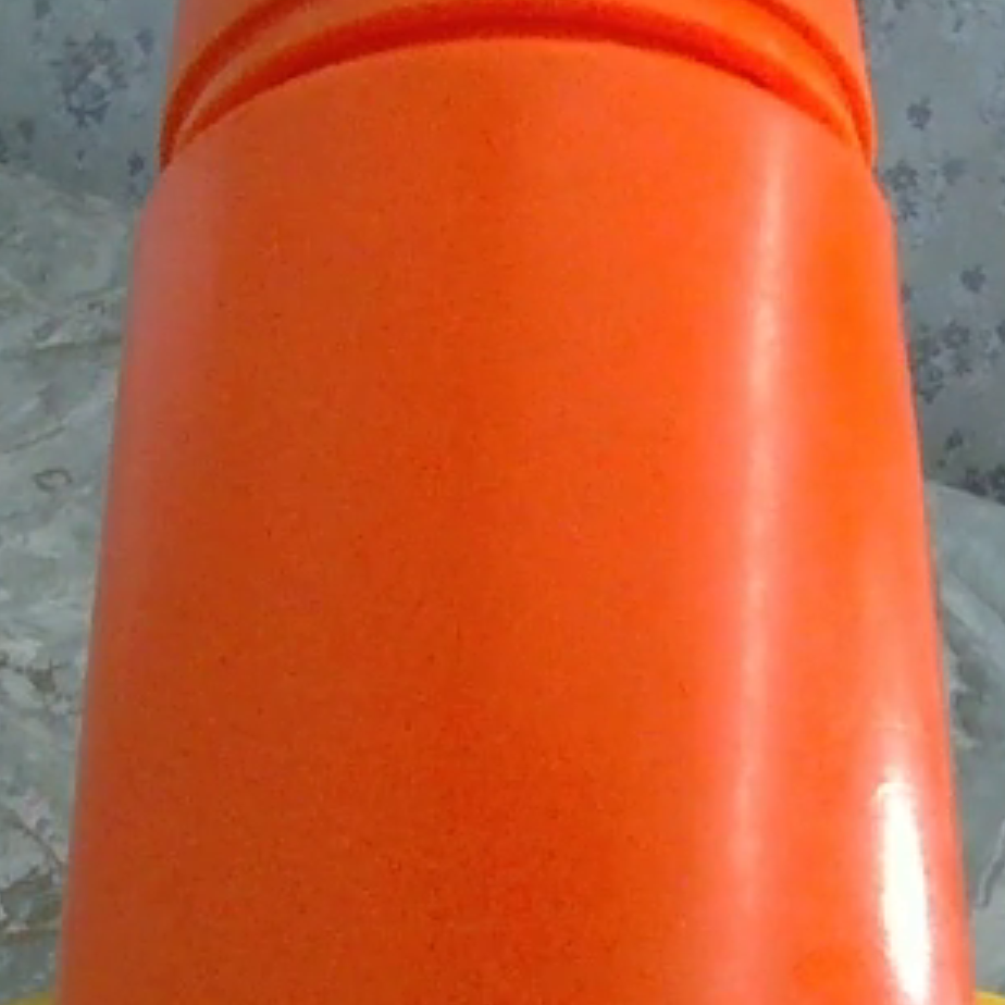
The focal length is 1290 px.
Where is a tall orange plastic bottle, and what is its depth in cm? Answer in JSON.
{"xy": [520, 980], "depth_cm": 5.5}
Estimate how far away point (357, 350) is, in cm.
6.4
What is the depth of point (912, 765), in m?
0.067
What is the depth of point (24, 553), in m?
0.396
